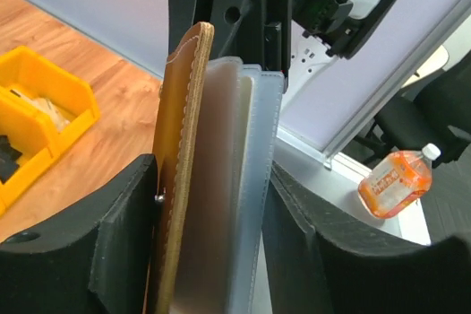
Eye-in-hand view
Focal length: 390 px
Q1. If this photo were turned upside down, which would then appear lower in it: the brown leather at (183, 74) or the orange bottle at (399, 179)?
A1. the brown leather

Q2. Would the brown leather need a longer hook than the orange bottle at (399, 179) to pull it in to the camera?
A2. no

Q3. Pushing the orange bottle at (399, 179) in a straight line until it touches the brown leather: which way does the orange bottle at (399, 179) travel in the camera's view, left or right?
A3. left

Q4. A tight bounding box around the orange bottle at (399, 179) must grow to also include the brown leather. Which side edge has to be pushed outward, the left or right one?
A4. left

